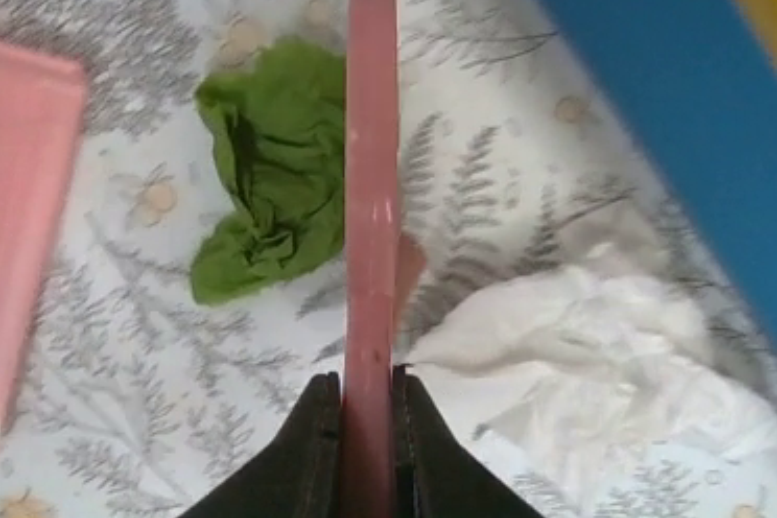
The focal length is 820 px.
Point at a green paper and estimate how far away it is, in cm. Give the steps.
Pixel: (272, 115)
Endpoints: (267, 49), (267, 285)
Size in the image = 285 − 49 = 236 px
Physical size ≈ 7.5 cm
Distance from the camera = focal length × physical size ÷ size in the image = 820 × 7.5 ÷ 236 = 26.1 cm
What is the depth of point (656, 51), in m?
0.259
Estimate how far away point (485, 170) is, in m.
0.277
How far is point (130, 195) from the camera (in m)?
0.273
